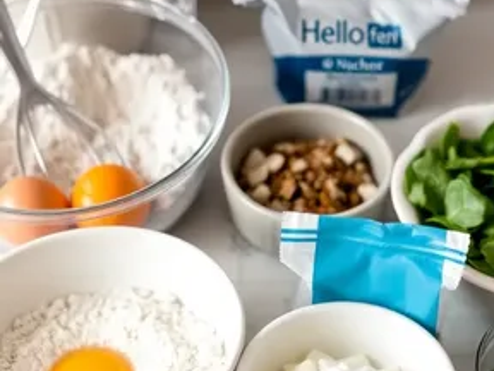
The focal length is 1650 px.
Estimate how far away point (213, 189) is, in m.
1.035
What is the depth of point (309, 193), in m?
0.988
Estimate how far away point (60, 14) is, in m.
1.009
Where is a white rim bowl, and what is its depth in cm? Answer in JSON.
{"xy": [340, 347], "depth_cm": 92.6}
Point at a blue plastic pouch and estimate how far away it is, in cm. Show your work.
Location: (374, 261)
Endpoints: (280, 246), (460, 277)
Size in the image = √((460 − 280)² + (277 − 246)²) = 183 px
Physical size ≈ 9.9 cm
Distance from the camera = focal length × physical size ÷ size in the image = 1650 × 9.9 ÷ 183 = 89.3 cm
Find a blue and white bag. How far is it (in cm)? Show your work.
Location: (350, 21)
Endpoints: (234, 2), (463, 12)
Size in the image = √((463 − 234)² + (12 − 2)²) = 229 px
Physical size ≈ 14.4 cm
Distance from the camera = focal length × physical size ÷ size in the image = 1650 × 14.4 ÷ 229 = 103.8 cm
